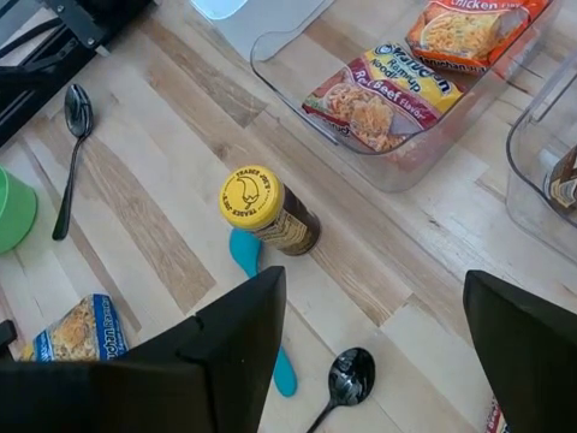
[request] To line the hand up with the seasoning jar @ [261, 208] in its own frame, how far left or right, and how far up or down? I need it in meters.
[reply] To line the gripper up with the seasoning jar @ [261, 208] in its own frame, it should move 0.068 meters left and 0.037 meters down.
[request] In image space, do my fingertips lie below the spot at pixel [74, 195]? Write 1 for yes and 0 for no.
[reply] 1.
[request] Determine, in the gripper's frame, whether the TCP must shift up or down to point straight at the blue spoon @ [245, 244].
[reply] To aim directly at the blue spoon @ [245, 244], the end effector must shift, in its own frame, down.
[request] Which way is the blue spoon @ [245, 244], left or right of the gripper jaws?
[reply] Left, I think.
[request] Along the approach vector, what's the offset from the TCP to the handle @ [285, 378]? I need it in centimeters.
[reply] Estimated 17.6 centimeters.
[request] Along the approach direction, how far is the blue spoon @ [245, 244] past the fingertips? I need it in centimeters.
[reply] The blue spoon @ [245, 244] is 25.8 centimeters ahead.
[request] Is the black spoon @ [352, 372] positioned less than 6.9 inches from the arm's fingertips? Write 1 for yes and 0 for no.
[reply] 0
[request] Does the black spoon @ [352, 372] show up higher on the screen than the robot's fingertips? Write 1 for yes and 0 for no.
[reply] 0.
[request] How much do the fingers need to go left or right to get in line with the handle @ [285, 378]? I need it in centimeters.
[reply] Should be 5.9 centimeters left.
